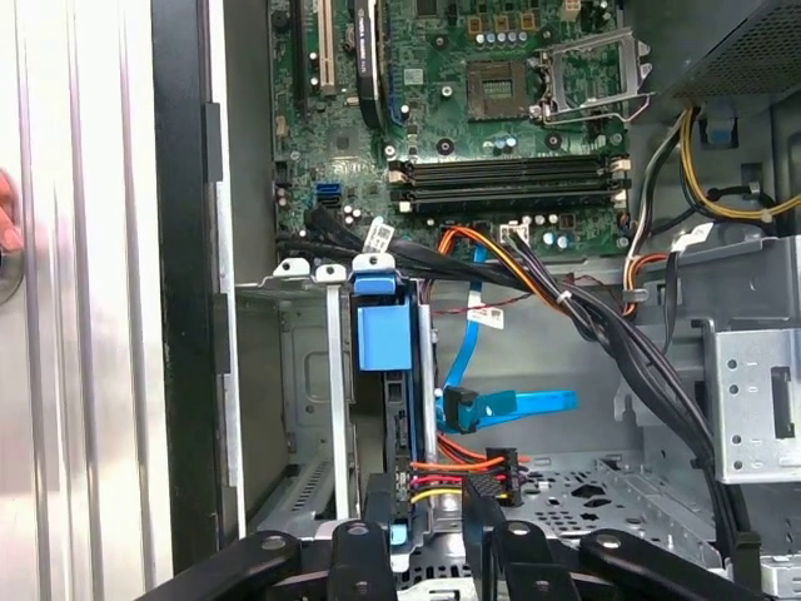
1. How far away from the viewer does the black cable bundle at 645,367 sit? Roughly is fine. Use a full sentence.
The camera sees the black cable bundle at 645,367 at a depth of 10 in.
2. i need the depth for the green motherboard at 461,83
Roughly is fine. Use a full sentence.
The green motherboard at 461,83 lies at roughly 14 in from the camera.
